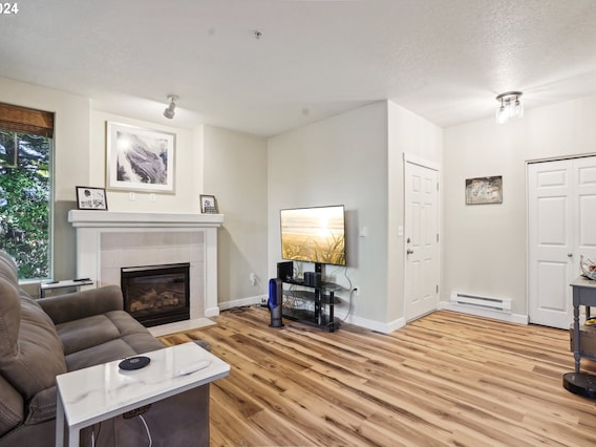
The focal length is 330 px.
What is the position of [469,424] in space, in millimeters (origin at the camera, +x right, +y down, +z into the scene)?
(1038, 1213, 1941)

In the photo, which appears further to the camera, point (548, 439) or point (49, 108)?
point (49, 108)

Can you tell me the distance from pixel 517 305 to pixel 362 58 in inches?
134

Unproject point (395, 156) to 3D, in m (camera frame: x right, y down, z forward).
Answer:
(1.11, -0.76, 3.70)

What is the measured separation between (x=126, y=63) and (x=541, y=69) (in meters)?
3.68

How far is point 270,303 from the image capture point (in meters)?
3.92

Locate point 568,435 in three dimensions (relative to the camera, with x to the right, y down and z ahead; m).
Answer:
(1.55, 1.22, 1.82)

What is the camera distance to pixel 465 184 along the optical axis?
437cm

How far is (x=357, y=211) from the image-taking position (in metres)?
3.91

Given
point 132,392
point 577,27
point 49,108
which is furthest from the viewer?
point 49,108

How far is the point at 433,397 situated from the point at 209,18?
3.04 metres

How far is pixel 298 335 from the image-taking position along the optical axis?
3.59 meters

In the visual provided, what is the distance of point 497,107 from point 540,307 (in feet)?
7.88

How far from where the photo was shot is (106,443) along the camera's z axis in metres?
1.37

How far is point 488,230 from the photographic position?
416cm

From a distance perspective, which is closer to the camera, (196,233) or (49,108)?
(49,108)

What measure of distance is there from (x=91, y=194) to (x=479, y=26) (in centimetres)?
396

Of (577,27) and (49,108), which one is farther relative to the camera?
(49,108)

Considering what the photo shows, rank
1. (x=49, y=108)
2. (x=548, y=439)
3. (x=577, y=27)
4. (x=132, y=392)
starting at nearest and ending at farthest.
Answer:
(x=132, y=392) → (x=548, y=439) → (x=577, y=27) → (x=49, y=108)

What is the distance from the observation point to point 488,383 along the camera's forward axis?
7.98 ft

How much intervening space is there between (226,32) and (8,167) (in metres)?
2.65

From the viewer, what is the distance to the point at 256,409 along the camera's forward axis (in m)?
2.14

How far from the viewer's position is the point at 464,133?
14.3 feet
